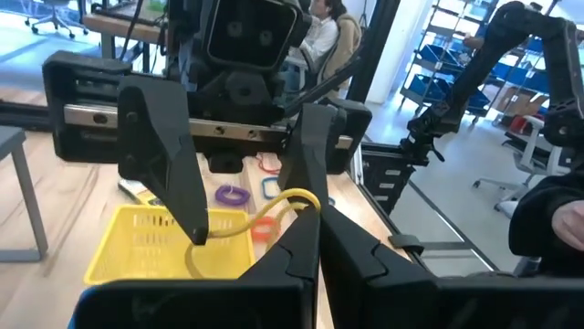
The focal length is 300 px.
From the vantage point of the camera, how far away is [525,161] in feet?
7.74

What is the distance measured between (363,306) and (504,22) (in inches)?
28.19

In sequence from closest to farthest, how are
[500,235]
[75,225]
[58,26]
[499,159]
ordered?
[75,225], [500,235], [58,26], [499,159]

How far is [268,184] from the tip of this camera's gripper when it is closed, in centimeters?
45.3

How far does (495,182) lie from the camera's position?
2.98m

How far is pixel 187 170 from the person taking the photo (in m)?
0.12

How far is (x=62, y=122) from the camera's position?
0.469 feet

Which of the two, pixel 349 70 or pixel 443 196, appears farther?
pixel 443 196

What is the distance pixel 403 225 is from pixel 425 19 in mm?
3241

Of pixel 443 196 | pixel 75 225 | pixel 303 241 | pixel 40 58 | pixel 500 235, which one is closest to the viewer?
pixel 303 241

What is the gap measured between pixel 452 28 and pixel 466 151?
1774 millimetres

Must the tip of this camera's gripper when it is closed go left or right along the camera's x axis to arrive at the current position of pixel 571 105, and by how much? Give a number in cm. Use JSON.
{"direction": "right", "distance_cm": 47.7}

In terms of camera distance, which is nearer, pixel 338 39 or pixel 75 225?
pixel 75 225

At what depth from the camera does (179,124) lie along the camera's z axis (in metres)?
0.14

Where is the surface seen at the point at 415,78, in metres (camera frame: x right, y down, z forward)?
(1.735, -1.268, 4.193)

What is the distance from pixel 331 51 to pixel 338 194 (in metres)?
1.66

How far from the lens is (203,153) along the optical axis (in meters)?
0.18

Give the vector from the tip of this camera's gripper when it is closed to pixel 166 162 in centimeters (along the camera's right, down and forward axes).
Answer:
(-6.4, -2.1, 1.5)

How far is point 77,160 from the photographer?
0.515 ft

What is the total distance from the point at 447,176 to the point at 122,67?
3.30 metres

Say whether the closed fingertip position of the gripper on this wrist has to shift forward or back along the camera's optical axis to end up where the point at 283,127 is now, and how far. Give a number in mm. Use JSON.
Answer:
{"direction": "forward", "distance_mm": 82}

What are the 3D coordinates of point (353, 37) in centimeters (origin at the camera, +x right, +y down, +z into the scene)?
(39.5, -86.1, 195.0)

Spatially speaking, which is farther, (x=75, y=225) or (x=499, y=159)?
(x=499, y=159)

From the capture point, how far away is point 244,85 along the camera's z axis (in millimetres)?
177

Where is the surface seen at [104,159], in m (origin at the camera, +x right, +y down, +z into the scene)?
(-0.105, -0.004, 0.163)

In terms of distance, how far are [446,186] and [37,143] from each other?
2.98 m

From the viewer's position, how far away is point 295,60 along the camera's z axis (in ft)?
6.88
